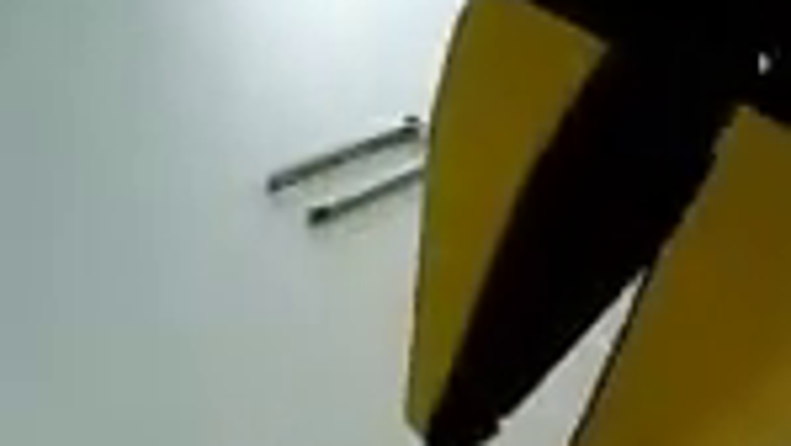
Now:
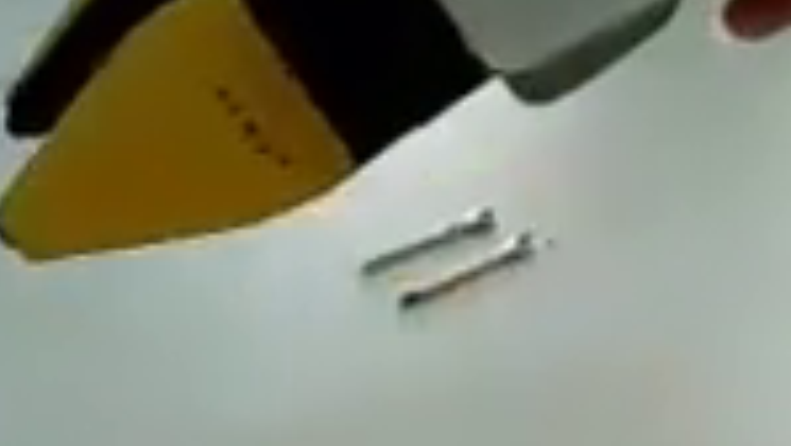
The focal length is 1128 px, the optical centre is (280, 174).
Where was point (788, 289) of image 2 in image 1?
hidden
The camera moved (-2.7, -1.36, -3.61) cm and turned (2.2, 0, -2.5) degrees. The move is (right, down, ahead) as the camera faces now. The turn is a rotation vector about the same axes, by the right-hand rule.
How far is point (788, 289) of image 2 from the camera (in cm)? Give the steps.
Same point in image 1: hidden, so can't triangulate
Estimated depth ≈ 31.7 cm
